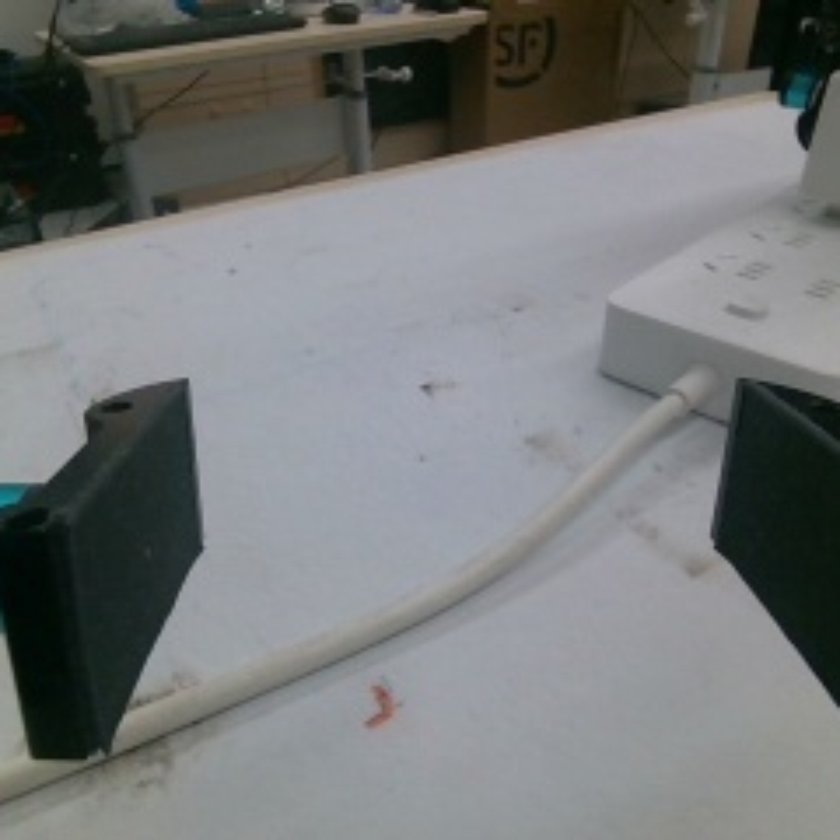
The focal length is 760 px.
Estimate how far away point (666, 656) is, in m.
0.182
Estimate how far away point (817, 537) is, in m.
0.087
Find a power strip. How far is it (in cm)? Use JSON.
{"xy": [810, 295], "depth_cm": 26.9}
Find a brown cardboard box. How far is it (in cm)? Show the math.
Pixel: (533, 61)
Opposite edges: (453, 75), (614, 75)
Apparent span = 614 − 453 = 161 px
Actual span ≈ 56.2 cm
Distance from the camera = focal length × actual span / apparent span = 760 × 56.2 / 161 = 265.3 cm
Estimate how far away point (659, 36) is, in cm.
258.7
